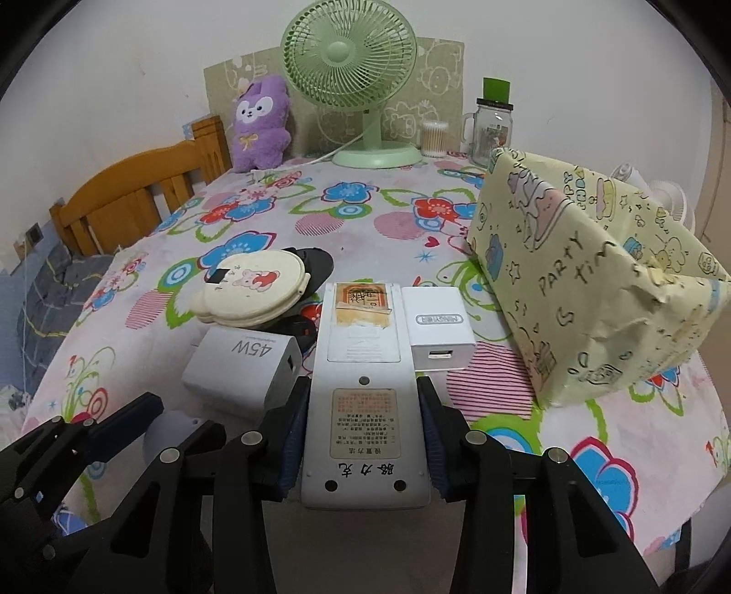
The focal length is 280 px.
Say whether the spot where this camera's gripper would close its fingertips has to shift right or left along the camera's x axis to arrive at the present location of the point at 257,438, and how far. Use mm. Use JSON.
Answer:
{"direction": "left", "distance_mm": 33}

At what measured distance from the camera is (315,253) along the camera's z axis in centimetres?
24.2

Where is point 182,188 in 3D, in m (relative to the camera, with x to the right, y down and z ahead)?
(-0.489, -0.337, 0.591)

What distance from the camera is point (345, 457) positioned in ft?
0.289

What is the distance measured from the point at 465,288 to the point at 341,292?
104mm

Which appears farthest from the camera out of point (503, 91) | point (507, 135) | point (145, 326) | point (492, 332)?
point (507, 135)

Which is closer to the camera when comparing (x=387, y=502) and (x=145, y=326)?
(x=387, y=502)

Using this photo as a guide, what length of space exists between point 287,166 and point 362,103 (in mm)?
210

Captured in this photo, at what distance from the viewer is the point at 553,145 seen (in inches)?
19.47

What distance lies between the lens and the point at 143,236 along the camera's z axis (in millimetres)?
687

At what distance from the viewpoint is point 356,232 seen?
27.2cm

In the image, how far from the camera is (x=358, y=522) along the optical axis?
0.326ft

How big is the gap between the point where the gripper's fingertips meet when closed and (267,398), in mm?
46

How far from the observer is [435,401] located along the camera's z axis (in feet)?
0.323

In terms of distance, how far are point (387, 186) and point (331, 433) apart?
354 millimetres

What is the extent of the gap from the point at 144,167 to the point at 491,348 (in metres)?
0.892

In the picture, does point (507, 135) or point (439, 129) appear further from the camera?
point (439, 129)

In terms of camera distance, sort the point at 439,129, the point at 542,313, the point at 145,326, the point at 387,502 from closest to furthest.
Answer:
the point at 387,502 < the point at 542,313 < the point at 145,326 < the point at 439,129

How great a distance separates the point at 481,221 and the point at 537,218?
8.3 centimetres

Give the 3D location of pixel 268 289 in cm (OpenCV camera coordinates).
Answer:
(-5.8, -1.4, 16.8)

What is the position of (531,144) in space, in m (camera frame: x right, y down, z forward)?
(0.411, -0.413, 0.507)

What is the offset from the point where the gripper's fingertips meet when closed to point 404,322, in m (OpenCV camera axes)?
(0.019, -0.032, 0.007)

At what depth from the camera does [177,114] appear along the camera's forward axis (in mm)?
468

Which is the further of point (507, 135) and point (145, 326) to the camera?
point (507, 135)

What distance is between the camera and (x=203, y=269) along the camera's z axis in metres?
0.248

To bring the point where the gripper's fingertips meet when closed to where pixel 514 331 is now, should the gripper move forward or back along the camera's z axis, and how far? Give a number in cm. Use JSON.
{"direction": "forward", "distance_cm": 2.8}

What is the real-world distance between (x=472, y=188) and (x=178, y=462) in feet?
1.419
